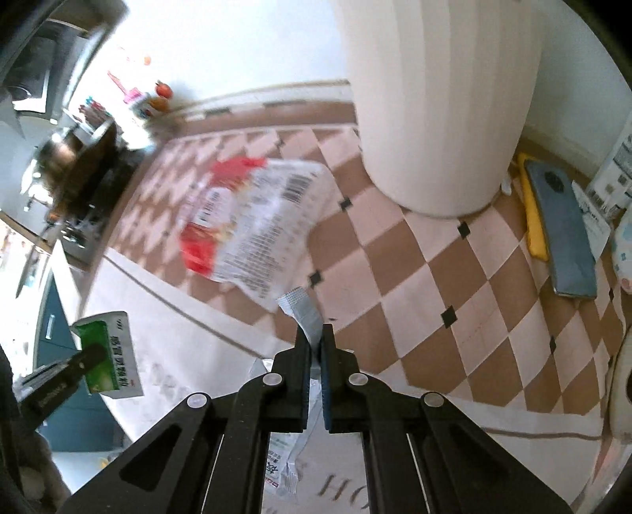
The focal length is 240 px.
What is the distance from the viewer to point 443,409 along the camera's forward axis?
0.06m

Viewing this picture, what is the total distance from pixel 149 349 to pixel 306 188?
0.26 m

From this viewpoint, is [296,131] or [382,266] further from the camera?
[296,131]

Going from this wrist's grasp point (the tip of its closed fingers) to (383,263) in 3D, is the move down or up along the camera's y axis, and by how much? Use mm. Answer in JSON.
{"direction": "up", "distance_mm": 40}

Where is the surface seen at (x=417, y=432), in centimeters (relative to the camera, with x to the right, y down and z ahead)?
(3.3, 5.3, 6.1)

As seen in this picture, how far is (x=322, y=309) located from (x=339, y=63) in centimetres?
30.0

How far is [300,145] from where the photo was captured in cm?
26.8

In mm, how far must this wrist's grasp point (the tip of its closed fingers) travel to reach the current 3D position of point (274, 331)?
77

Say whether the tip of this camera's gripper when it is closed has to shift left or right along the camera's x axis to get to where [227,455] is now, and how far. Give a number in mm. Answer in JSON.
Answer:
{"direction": "left", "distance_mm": 23}

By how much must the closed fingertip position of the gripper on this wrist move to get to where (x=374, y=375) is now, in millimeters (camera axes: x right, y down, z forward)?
(42, 41, 35)

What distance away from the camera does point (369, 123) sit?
0.16 m

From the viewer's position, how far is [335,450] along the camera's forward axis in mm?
145

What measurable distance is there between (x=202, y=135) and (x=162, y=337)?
1.123 feet

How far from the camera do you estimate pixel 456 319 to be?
0.528ft

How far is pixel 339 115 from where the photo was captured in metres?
0.27

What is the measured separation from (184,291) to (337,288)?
0.17m

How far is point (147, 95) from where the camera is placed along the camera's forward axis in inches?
14.48

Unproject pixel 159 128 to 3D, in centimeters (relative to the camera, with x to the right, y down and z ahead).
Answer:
(-39.0, -35.1, 44.6)

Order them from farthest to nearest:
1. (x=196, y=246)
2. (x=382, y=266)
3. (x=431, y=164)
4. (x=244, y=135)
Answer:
(x=244, y=135)
(x=196, y=246)
(x=382, y=266)
(x=431, y=164)

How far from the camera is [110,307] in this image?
27.9 cm

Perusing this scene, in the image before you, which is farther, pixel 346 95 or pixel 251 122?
pixel 251 122

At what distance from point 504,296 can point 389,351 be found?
105 millimetres

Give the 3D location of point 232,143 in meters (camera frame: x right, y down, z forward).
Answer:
(-0.121, -0.185, 0.313)

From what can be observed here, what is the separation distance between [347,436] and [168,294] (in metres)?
0.23

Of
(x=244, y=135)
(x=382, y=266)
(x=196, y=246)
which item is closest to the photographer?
(x=382, y=266)

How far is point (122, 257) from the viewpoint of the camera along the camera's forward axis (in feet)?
1.01

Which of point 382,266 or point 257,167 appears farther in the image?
point 257,167
